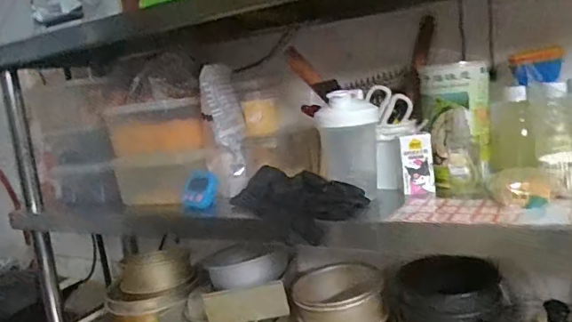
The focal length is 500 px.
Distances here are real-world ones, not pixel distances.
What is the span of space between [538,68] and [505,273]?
31.8 cm

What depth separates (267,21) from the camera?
3.018ft

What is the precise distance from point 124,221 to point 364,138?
63.7 cm

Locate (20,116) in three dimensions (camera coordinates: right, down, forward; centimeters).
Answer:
(-54.4, -9.2, 103.5)

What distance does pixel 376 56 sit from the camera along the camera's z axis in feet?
3.125

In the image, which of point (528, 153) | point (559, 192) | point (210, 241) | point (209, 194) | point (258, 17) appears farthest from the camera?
point (210, 241)

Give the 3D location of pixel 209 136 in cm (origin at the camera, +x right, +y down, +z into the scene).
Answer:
(-13.6, -4.3, 89.4)

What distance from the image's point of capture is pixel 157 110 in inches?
33.48

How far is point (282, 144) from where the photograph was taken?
0.842 m

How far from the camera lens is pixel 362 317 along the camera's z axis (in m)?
0.860

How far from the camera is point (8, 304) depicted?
1410 mm

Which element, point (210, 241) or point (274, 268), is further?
point (210, 241)

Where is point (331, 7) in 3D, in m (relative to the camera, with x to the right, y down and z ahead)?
(0.083, -0.280, 0.921)

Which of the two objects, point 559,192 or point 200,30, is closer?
point 559,192

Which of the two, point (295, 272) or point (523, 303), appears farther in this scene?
point (295, 272)

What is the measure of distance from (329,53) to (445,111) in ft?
0.987

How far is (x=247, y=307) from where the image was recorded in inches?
36.60

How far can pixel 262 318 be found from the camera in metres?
0.924

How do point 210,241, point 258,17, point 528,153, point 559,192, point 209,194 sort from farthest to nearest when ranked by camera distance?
1. point 210,241
2. point 258,17
3. point 209,194
4. point 528,153
5. point 559,192

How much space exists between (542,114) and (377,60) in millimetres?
349

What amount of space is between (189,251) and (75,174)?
29.6 centimetres

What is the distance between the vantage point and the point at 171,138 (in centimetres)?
89.5

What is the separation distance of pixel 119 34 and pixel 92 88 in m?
0.254
